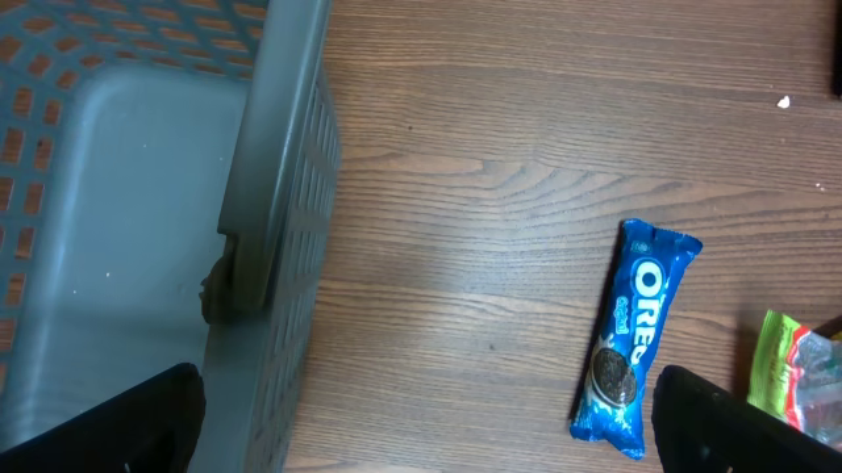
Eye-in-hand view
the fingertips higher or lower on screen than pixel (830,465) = higher
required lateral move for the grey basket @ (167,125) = left
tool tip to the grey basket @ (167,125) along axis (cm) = 31.7
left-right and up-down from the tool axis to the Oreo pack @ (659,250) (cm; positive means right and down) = 20.2, 9.7
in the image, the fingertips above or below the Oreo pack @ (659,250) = below
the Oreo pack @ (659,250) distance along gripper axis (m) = 0.250
